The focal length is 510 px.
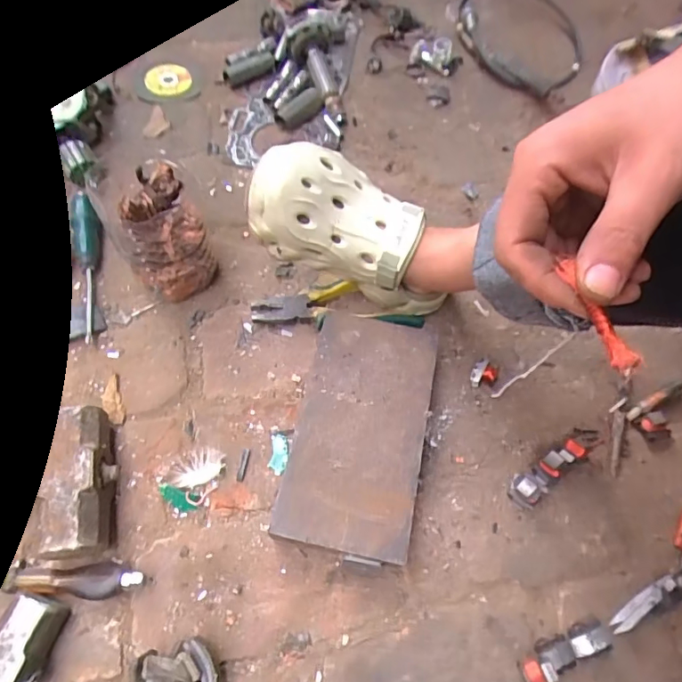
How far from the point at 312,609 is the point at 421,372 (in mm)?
234

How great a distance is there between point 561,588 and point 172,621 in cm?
35.5

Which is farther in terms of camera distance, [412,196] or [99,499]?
[412,196]

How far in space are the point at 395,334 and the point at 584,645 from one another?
31.8cm

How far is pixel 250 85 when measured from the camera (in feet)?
2.197

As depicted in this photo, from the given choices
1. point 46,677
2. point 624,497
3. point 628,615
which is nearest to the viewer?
point 46,677

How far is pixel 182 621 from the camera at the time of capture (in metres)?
0.441

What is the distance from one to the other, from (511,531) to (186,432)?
0.332 metres

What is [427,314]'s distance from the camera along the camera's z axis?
56.9cm

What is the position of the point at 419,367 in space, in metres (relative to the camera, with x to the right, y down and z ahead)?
(0.076, 0.025, 0.493)

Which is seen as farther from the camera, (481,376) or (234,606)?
(481,376)

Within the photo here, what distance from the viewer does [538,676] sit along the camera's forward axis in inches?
16.26

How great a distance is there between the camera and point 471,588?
1.534ft

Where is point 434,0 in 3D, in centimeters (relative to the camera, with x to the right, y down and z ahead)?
(11.8, -43.2, 64.7)

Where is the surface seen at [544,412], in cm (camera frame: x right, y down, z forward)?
(21.8, 7.7, 54.8)

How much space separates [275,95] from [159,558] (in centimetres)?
55.7

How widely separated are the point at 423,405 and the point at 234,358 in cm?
20.7

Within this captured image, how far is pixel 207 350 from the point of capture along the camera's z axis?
0.549 metres

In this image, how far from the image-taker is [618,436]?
1.773ft

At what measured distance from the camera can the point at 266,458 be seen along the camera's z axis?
19.93 inches

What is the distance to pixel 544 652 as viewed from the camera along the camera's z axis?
1.428 ft

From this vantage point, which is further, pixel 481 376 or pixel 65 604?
pixel 481 376

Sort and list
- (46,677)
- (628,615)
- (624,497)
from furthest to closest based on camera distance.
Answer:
1. (624,497)
2. (628,615)
3. (46,677)
